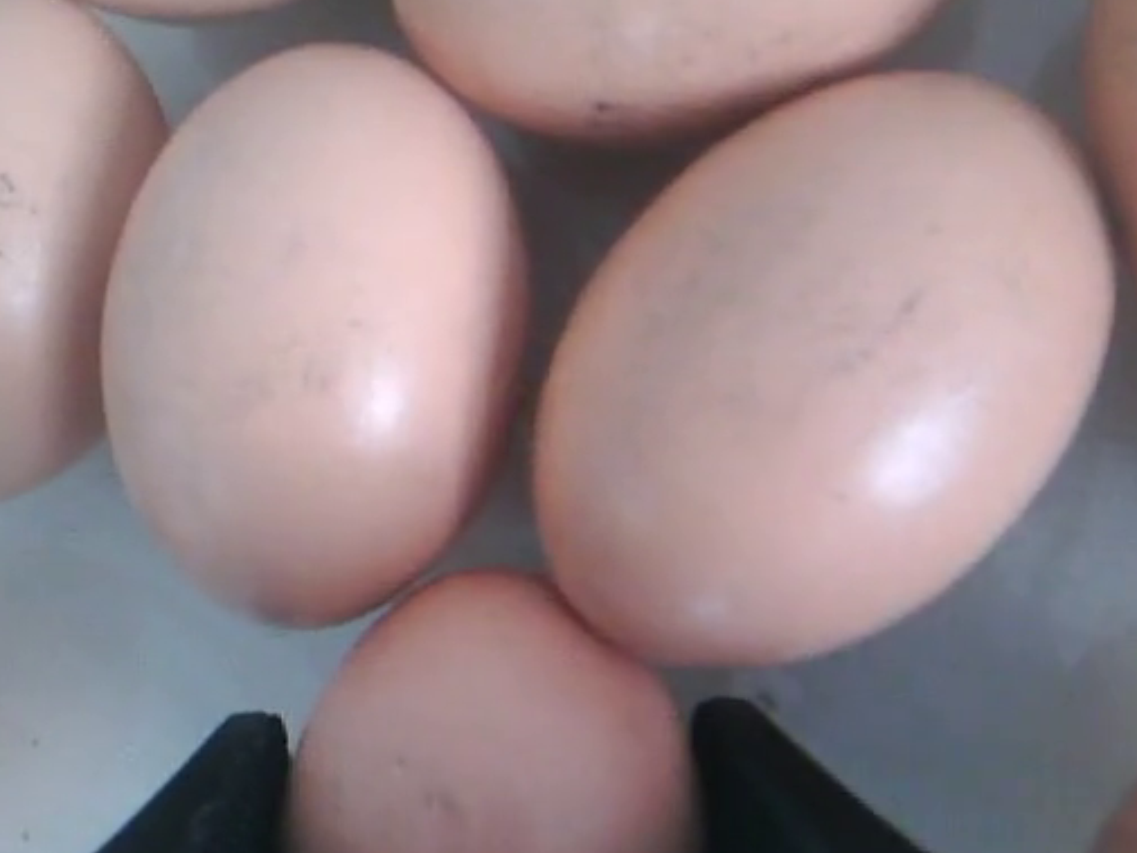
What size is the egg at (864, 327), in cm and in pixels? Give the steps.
Real size: about 5.3 cm
Endpoints: (595, 627), (1049, 123)
Size in pixels = sqrt((1049 - 595)^2 + (627 - 123)^2) = 678 px
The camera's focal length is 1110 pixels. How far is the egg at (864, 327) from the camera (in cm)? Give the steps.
Distance from the camera = focal length * real size / size in pixels = 1110 * 5.3 / 678 = 8.7 cm
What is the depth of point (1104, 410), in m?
0.119
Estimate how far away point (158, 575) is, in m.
0.152
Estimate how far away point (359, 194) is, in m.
0.094
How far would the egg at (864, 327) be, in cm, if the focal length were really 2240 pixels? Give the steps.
Distance from the camera = focal length * real size / size in pixels = 2240 * 5.3 / 678 = 17.5 cm
